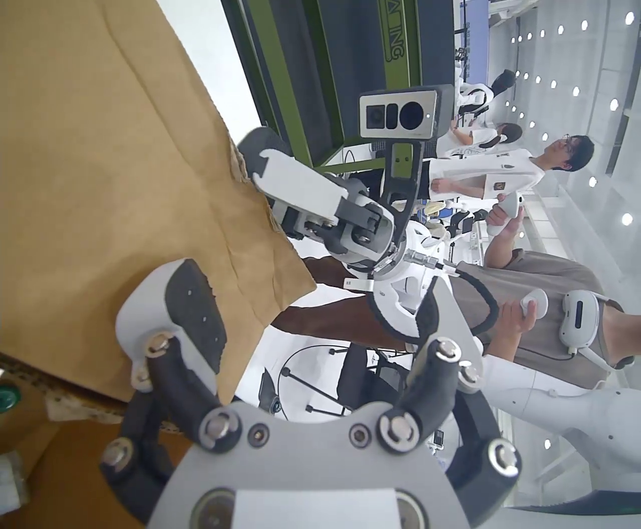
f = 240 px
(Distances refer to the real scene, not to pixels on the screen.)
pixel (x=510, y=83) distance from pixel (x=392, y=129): 339.5 cm
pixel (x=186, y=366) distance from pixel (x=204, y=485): 3.2 cm
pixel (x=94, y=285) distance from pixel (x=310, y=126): 92.0 cm
